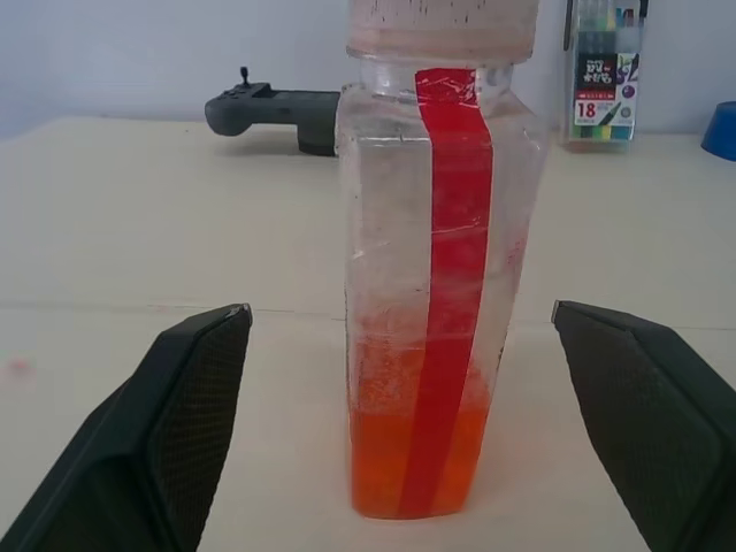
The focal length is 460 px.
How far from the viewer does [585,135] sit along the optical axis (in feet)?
1.59

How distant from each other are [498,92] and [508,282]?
0.139 feet

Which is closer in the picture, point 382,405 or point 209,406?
point 209,406

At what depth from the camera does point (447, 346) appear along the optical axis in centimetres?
11.5

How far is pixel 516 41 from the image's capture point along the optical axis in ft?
0.29

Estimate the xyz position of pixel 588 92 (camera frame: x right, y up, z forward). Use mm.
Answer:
(233, 196, 478)

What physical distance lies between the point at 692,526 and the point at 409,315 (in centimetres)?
6.4

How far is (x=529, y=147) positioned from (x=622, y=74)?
0.49 meters

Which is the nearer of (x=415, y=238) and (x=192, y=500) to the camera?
(x=192, y=500)

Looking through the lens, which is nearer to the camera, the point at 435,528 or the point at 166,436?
the point at 166,436

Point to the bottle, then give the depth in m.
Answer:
(437,263), 0.103 m

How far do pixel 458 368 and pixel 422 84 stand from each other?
2.73 inches

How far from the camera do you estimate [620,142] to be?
48.7cm

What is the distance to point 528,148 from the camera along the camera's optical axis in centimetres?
9.2

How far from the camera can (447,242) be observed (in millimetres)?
100

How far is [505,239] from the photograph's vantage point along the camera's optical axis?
0.10 meters

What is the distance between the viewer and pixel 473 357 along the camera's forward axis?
0.385ft

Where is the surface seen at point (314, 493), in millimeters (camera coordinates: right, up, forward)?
(-19, -78, 162)
